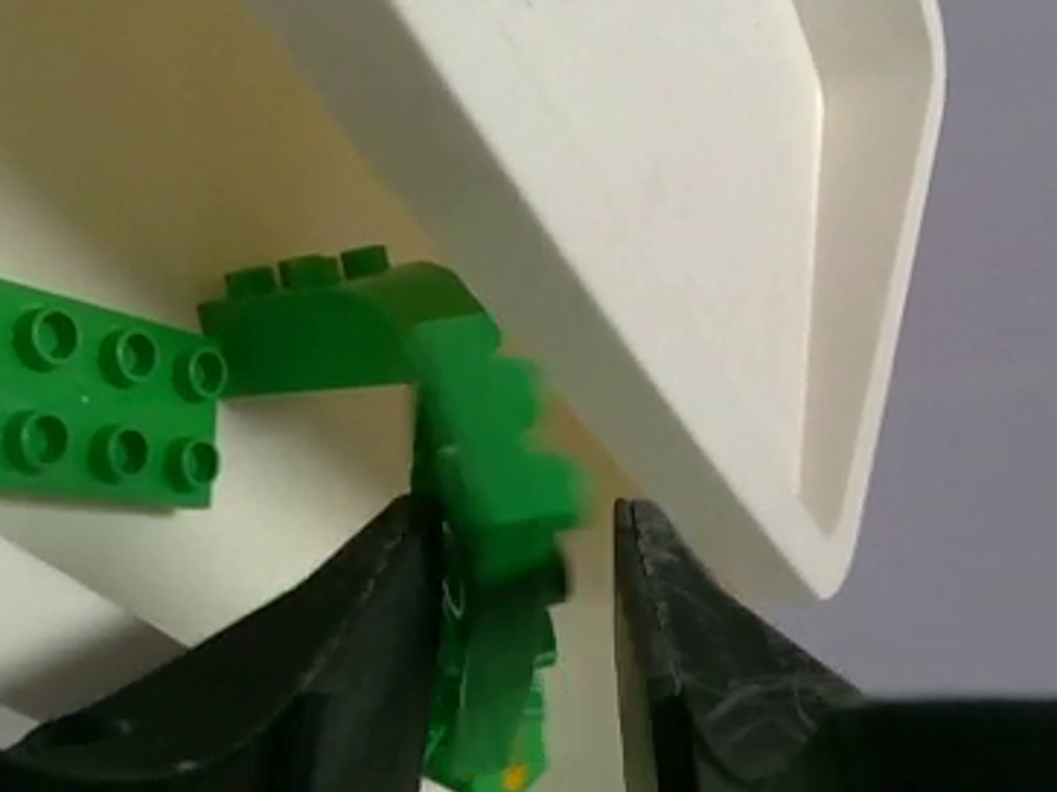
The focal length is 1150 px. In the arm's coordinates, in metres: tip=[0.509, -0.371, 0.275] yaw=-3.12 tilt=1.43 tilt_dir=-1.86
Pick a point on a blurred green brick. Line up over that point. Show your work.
Blurred green brick: pixel (505, 452)
Spot straight below the gripper: (51, 570)
Error right in the image ≈ -0.011 m, ignoring height (the point only appears right of the landing spot because of the viewpoint)
Error up in the image ≈ 0.005 m
Image right, in the arm's axes = (cos(yaw), sin(yaw)) = (cos(-3.12), sin(-3.12)) = (-1.000, -0.022)
Image up, in the arm's axes = (-sin(yaw), cos(yaw)) = (0.022, -1.000)
Move = error right × image right + error up × image up = -0.011 × (-1.000, -0.022) + 0.005 × (0.022, -1.000) = (0.011, -0.005) m
Goal = tip + move = (0.509, -0.371) + (0.011, -0.005) = (0.520, -0.376) m
Length of the move = √(0.011² + (-0.005)²) = 0.012 m
Lined up already (within 0.02 m)? 0.012 < 0.02, so yes
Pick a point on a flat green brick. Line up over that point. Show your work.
Flat green brick: pixel (39, 385)
Spot straight below the gripper: (51, 570)
Error right in the image ≈ -0.016 m
Error up in the image ≈ 0.024 m
Image right, in the arm's axes = (cos(yaw), sin(yaw)) = (cos(-3.12), sin(-3.12)) = (-1.000, -0.022)
Image up, in the arm's axes = (-sin(yaw), cos(yaw)) = (0.022, -1.000)
Move = error right × image right + error up × image up = -0.016 × (-1.000, -0.022) + 0.024 × (0.022, -1.000) = (0.017, -0.024) m
Goal = tip + move = (0.509, -0.371) + (0.017, -0.024) = (0.526, -0.395) m
Length of the move = √(0.017² + (-0.024)²) = 0.029 m
Lined up already (within 0.02 m)? 0.029 ≥ 0.02, so no
